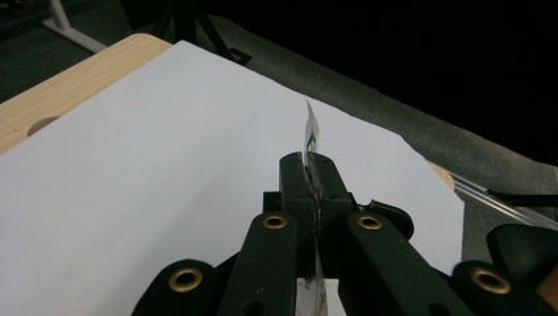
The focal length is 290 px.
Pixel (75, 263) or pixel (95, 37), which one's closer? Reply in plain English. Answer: I'd say pixel (75, 263).
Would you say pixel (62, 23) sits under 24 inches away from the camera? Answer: no
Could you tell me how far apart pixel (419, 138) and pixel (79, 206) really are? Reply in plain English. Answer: Around 57.6 inches.
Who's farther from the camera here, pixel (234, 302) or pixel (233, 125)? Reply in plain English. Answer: Pixel (233, 125), I'd say.
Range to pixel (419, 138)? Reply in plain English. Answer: Roughly 56.3 inches from the viewpoint.
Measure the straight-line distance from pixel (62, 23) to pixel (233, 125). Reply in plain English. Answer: 64.5 inches
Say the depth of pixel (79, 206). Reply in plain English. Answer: Somewhere near 11.6 inches.
